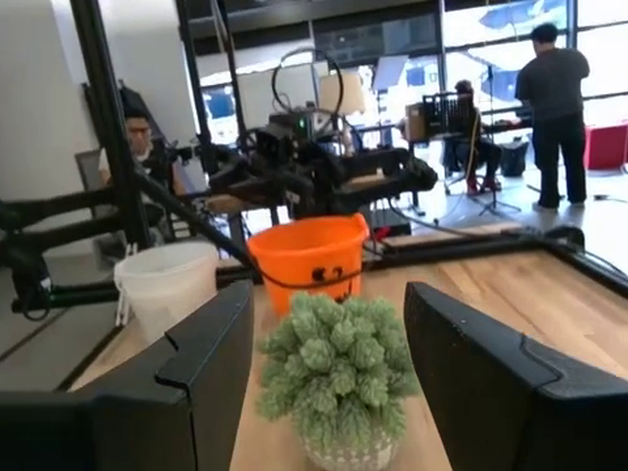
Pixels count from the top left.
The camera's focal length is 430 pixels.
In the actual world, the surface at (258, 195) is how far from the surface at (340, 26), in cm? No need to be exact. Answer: 427 centimeters
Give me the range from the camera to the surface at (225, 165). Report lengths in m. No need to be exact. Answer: 0.64 meters
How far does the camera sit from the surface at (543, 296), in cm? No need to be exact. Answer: 58 centimeters
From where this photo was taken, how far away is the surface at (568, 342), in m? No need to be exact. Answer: 0.46 meters
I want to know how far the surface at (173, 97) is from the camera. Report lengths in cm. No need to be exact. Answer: 375 centimeters
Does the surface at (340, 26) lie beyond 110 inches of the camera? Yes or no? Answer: yes
